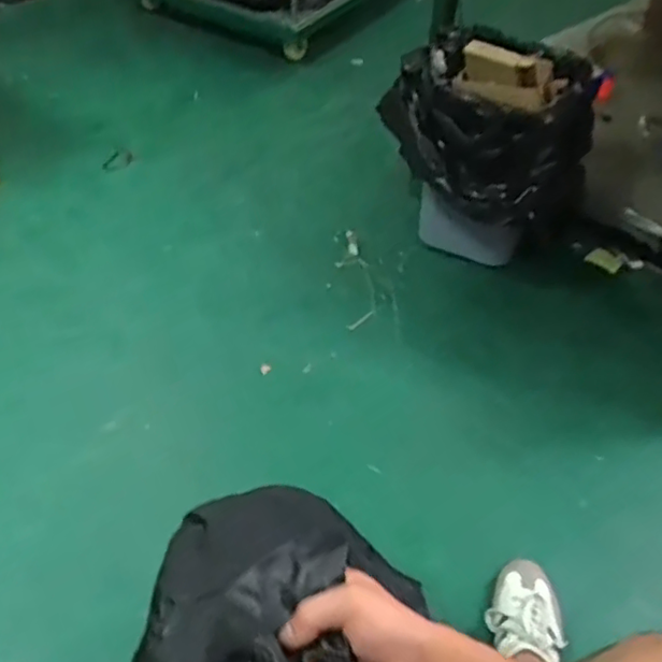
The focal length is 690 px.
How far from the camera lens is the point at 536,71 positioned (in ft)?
4.011

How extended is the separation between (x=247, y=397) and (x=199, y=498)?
0.664ft

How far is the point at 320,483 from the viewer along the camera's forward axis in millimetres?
1173

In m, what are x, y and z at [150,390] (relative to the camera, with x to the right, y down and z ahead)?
(-0.316, 0.105, 1.221)

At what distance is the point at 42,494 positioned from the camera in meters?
1.106

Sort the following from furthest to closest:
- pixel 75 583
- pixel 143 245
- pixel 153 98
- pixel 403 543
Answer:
pixel 153 98 → pixel 143 245 → pixel 403 543 → pixel 75 583

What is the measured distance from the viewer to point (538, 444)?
4.045 feet

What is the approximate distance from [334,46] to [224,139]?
62.9cm

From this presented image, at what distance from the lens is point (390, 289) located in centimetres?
148.3

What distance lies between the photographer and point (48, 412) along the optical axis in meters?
1.191

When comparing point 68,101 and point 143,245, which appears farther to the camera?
point 68,101

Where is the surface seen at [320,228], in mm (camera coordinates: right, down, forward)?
(-24, -240, 1621)

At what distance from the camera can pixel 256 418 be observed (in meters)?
1.193

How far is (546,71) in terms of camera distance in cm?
122.4

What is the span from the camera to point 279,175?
1.763m

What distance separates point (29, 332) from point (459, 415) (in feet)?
2.732

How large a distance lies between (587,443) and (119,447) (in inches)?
31.19

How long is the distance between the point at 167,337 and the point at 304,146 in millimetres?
752

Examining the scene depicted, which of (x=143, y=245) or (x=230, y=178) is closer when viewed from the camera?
(x=143, y=245)

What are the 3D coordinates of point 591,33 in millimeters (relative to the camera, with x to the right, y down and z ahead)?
(747, -852, 1991)

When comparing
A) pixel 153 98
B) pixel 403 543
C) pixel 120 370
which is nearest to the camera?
pixel 403 543

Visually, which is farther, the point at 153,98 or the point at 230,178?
the point at 153,98

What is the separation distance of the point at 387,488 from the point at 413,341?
1.165 ft
